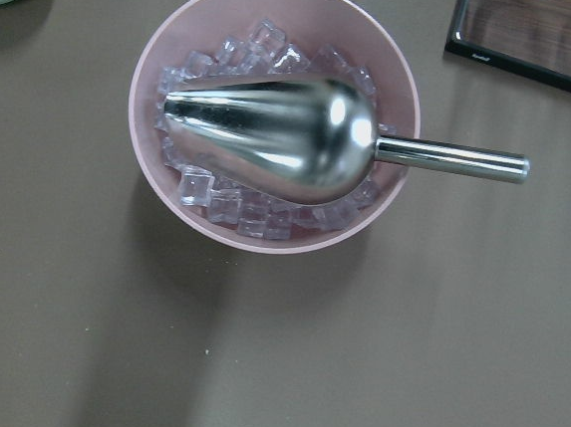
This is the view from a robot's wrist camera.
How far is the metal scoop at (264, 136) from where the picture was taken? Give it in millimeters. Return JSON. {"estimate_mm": 303}
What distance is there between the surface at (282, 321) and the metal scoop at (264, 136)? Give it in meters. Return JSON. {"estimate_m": 0.161}
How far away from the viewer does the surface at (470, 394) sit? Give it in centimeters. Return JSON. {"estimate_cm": 38.4}
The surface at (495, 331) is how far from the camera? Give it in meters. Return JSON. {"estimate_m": 0.395}
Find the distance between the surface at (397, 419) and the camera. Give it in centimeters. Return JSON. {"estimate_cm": 37.5}
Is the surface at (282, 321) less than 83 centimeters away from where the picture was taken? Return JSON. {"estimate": true}
